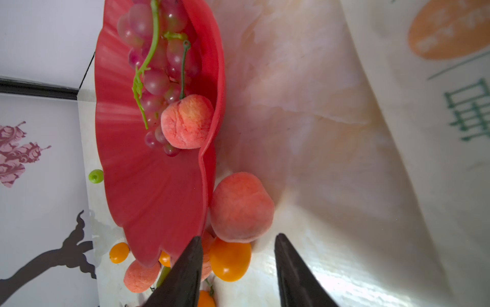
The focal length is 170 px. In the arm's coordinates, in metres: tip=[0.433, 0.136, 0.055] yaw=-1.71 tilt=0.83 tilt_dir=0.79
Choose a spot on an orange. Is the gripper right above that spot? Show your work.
Orange: at (230, 256)
Where the gripper would land: (242, 240)
Error right in the picture ≈ -0.019 m
Error up in the picture ≈ -0.021 m
Picture right, in the arm's axes = (cos(yaw), sin(yaw)) = (cos(-1.71), sin(-1.71)) = (-0.139, -0.990)
Picture up, in the arm's axes = (-sin(yaw), cos(yaw)) = (0.990, -0.139)
Move = error right × picture right + error up × picture up = -0.019 × (-0.139, -0.990) + (-0.021) × (0.990, -0.139) = (-0.018, 0.022) m
New position = tip + move = (0.433, 0.136) + (-0.018, 0.022) = (0.415, 0.158) m
Length of the move = √((-0.018)² + 0.022²) = 0.028 m
Lined up (within 0.02 m)? 0.028 ≥ 0.02, so no
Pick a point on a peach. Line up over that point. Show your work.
Peach: at (242, 204)
Where the gripper would land: (242, 240)
Error right in the picture ≈ -0.002 m
Error up in the picture ≈ 0.019 m
Picture right, in the arm's axes = (cos(yaw), sin(yaw)) = (cos(-1.71), sin(-1.71)) = (-0.139, -0.990)
Picture up, in the arm's axes = (-sin(yaw), cos(yaw)) = (0.990, -0.139)
Move = error right × picture right + error up × picture up = -0.002 × (-0.139, -0.990) + 0.019 × (0.990, -0.139) = (0.019, -0.001) m
New position = tip + move = (0.433, 0.136) + (0.019, -0.001) = (0.452, 0.135) m
Length of the move = √(0.019² + (-0.001)²) = 0.019 m
Lined up before the move (within 0.02 m)? 0.019 < 0.02, so yes
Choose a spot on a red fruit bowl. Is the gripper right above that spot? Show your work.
Red fruit bowl: at (159, 188)
Where the gripper would land: (242, 240)
Error right in the picture ≈ -0.148 m
Error up in the picture ≈ 0.002 m
Picture right, in the arm's axes = (cos(yaw), sin(yaw)) = (cos(-1.71), sin(-1.71)) = (-0.139, -0.990)
Picture up, in the arm's axes = (-sin(yaw), cos(yaw)) = (0.990, -0.139)
Move = error right × picture right + error up × picture up = -0.148 × (-0.139, -0.990) + 0.002 × (0.990, -0.139) = (0.023, 0.146) m
New position = tip + move = (0.433, 0.136) + (0.023, 0.146) = (0.456, 0.282) m
Length of the move = √(0.023² + 0.146²) = 0.148 m
Lined up (within 0.02 m)? 0.148 ≥ 0.02, so no
